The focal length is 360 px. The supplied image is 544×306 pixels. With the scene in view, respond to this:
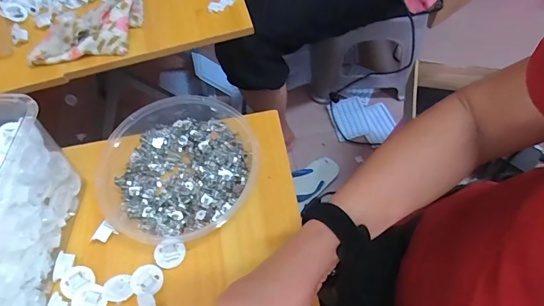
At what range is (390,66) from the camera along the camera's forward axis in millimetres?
1188

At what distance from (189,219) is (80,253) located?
134mm

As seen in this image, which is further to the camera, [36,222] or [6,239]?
[36,222]

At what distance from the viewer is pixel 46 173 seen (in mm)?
378

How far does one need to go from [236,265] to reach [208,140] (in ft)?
0.50

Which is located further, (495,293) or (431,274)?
(431,274)

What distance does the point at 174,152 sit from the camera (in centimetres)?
46.5

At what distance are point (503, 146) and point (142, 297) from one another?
377 millimetres

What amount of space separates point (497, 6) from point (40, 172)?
1369 millimetres

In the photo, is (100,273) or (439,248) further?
(100,273)

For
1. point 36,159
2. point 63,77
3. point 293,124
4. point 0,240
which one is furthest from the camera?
point 293,124

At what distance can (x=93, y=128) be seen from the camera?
109.6 centimetres

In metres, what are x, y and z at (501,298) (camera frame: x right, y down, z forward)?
(0.178, 0.113, 0.281)

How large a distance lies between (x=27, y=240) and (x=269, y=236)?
24.8 centimetres

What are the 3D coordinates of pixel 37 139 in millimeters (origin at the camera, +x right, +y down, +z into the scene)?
(-236, -13, 362)

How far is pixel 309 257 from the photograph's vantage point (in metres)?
0.28

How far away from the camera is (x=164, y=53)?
0.57 metres

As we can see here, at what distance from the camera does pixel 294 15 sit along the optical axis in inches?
28.71

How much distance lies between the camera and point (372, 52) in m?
1.12

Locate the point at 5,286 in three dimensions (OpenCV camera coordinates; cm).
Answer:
(-24.6, 12.3, 33.1)

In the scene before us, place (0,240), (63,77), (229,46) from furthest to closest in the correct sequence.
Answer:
(229,46) > (63,77) > (0,240)

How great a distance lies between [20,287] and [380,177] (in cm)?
35.8

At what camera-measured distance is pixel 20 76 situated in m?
0.55
